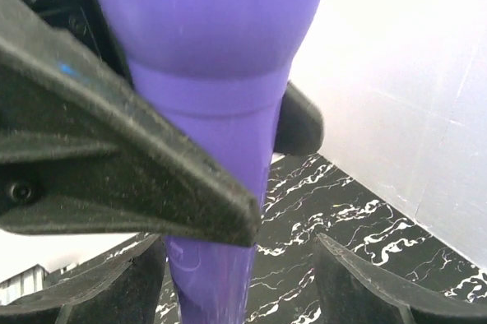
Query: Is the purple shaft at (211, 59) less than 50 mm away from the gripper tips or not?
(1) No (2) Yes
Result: 1
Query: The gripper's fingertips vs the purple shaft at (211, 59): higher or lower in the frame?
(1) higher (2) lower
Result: 2
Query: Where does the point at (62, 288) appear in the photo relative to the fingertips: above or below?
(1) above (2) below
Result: 2
